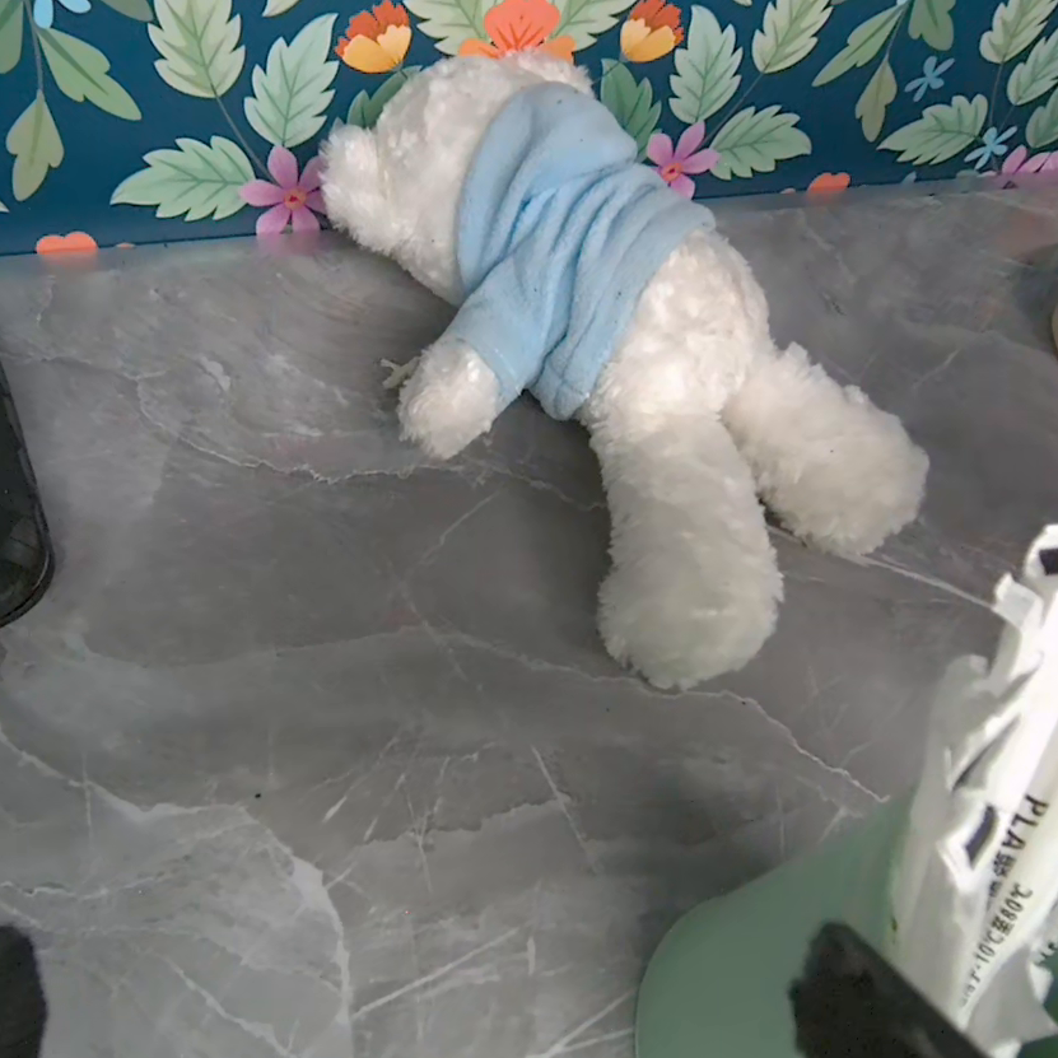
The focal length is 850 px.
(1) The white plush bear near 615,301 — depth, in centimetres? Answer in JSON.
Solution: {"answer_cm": 35.5}
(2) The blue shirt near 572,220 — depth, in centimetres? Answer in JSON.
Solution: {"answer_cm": 36.6}
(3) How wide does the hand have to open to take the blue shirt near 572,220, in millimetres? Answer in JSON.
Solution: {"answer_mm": 93}
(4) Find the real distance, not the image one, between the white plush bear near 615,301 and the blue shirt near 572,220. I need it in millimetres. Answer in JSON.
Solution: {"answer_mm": 40}
